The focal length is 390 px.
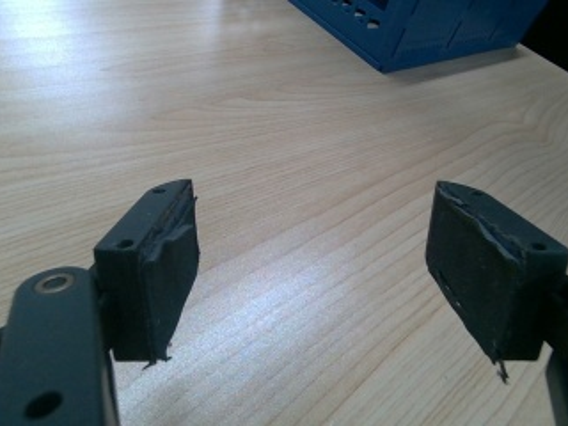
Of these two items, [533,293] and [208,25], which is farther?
[208,25]

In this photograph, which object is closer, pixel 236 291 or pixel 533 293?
pixel 533 293

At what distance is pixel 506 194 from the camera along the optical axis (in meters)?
0.256

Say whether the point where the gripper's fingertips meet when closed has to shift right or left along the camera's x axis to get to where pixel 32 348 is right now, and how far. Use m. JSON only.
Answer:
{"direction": "left", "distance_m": 0.043}

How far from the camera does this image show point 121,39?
27.2 cm

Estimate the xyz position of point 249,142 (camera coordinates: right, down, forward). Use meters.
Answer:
(-0.021, -0.042, 0.231)

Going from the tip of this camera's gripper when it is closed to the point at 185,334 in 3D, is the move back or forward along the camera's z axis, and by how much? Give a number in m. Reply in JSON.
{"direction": "forward", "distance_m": 0.041}

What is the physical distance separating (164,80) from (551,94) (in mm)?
374

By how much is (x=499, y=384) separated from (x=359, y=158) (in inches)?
5.61

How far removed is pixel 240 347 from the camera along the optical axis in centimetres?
15.1

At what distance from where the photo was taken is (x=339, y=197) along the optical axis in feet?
0.713

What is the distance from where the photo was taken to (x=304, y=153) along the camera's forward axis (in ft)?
0.774

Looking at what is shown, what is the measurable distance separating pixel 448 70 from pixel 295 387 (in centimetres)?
33.6

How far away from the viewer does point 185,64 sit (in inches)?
10.60

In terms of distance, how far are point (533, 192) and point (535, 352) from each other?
8.98 inches

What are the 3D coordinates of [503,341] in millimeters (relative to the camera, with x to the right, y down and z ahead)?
(44, 26, 76)

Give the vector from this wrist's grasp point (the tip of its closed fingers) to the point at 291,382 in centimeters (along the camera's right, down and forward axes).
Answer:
(-0.3, 6.9, 3.8)

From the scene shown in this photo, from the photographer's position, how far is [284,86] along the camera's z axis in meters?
0.280

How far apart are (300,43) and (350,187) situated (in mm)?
170

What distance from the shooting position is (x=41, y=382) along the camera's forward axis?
0.051 m

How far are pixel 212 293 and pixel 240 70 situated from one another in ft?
0.596

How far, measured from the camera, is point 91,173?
19.0 centimetres

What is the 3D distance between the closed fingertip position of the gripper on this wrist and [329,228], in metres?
0.096

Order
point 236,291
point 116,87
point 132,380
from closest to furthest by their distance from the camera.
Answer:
point 132,380 < point 236,291 < point 116,87

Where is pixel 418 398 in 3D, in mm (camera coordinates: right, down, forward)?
(53, 74, 152)

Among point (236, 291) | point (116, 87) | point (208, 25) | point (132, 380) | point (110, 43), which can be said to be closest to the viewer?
point (132, 380)

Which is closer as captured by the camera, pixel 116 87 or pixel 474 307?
pixel 474 307
